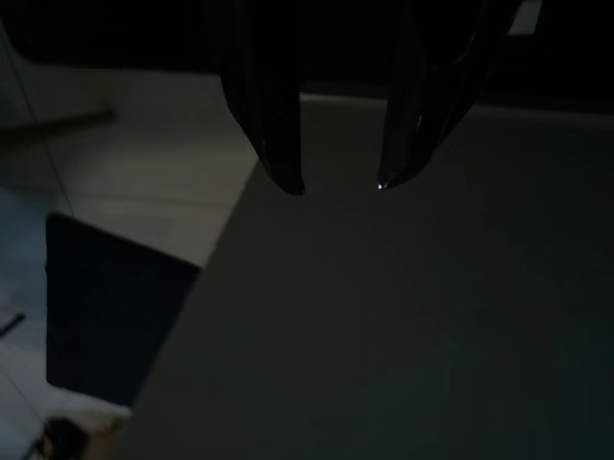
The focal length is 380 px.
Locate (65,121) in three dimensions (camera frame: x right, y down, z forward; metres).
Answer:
(-0.492, -0.236, 0.778)

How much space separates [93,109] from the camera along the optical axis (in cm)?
82.3

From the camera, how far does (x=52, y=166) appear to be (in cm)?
88.8

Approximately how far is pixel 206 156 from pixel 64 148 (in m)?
0.330

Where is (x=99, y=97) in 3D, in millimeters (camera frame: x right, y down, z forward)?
(-440, -296, 808)

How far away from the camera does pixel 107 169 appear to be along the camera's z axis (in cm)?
88.0

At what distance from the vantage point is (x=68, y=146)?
0.861m

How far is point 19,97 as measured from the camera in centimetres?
82.9

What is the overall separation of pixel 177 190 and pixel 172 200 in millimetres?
32

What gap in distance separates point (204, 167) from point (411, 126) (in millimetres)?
818

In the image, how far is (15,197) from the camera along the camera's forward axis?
37.20 inches

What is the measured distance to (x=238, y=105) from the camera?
0.258 feet

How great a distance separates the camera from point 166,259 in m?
0.988

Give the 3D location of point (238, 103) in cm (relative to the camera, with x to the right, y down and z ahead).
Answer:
(-1.4, -2.7, 7.8)

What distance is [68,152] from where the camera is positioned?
867 millimetres

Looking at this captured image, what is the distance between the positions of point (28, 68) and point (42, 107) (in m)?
0.078
